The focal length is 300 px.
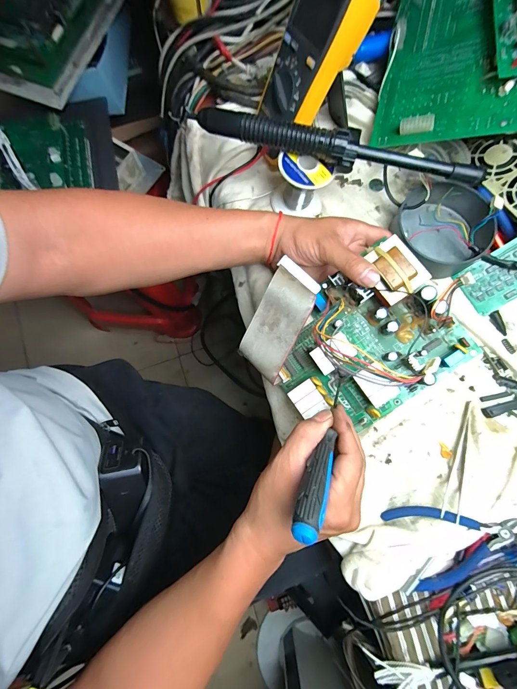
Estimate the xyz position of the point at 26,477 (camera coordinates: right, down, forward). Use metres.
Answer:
(-0.193, 0.111, 0.253)

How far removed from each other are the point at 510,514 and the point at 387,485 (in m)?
0.106

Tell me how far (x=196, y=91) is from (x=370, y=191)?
11.80 inches

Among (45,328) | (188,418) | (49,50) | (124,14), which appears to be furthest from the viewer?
(45,328)

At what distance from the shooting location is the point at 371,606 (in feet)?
1.048

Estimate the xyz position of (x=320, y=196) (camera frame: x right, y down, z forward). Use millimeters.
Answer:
(81, -194, 399)

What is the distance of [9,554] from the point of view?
0.244m

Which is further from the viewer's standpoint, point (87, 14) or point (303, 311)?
point (87, 14)

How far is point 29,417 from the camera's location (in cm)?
25.2

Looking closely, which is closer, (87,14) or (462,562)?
(462,562)

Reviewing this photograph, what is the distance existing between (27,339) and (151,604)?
963 millimetres

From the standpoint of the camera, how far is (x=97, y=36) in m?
0.576

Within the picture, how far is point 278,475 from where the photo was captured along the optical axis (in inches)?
9.96

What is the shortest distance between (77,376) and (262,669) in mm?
951

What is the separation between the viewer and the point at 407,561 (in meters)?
0.289

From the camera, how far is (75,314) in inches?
39.73

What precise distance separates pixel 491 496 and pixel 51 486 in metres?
0.406

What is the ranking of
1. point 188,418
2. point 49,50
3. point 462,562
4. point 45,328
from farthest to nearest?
point 45,328 → point 49,50 → point 188,418 → point 462,562

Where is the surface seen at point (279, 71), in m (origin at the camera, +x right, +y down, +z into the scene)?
(0.025, -0.312, 0.348)

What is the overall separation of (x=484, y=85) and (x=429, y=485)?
1.433 feet

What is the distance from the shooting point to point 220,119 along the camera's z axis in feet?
1.054

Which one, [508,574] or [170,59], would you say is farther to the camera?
[170,59]

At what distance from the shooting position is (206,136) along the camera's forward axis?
416mm
